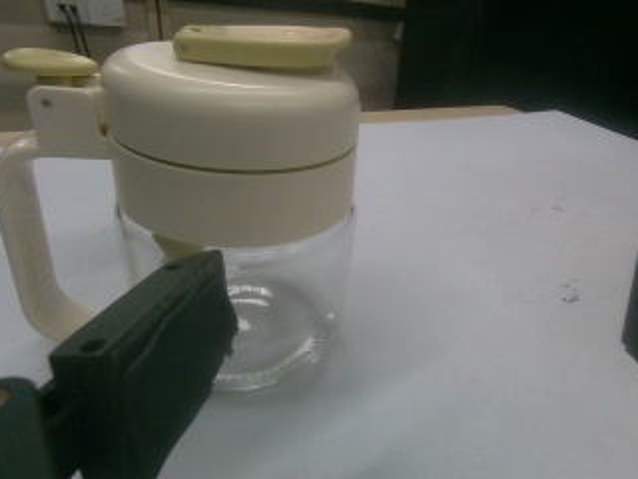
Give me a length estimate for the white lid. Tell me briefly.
It's 71 mm long.
